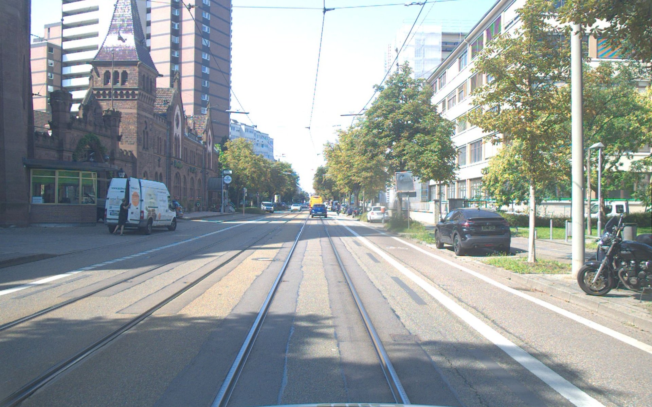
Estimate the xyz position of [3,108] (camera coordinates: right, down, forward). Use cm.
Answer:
(-1528, -406, 2554)

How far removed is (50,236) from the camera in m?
23.4

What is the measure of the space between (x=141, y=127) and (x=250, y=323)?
4128cm

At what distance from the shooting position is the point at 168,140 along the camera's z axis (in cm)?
5325

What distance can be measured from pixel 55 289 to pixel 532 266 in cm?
1074

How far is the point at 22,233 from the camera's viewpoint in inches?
965

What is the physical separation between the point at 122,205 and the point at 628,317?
22584mm

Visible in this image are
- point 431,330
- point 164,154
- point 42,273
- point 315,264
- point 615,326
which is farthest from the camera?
point 164,154

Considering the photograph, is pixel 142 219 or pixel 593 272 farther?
pixel 142 219

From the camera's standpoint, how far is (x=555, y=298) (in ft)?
34.2

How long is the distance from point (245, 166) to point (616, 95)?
2349 inches

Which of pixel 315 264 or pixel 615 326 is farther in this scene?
pixel 315 264

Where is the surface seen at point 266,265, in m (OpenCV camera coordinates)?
(-1.66, 1.60, 14.04)

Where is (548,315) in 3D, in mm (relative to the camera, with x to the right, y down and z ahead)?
(3285, 1671, 8288)

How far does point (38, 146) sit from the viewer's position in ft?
106

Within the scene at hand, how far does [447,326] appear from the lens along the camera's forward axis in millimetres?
7144

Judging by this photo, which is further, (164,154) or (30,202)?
(164,154)

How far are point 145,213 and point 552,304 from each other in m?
21.2

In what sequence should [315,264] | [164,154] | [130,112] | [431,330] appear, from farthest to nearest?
[164,154] → [130,112] → [315,264] → [431,330]

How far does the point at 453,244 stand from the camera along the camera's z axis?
19282 mm

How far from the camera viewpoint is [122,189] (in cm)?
2627

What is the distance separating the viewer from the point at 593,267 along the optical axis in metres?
9.77

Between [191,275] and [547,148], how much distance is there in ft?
31.6
